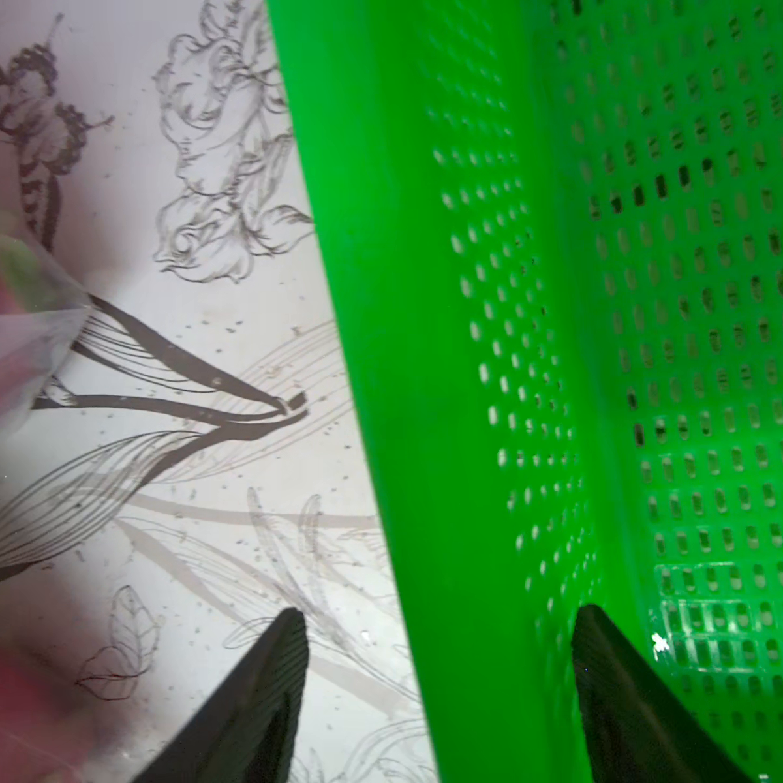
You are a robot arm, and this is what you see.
**What is the current distance between the fingertips and the green basket near (698, 237)? I need it in millimeters. Reply in plain English.**
127 mm away.

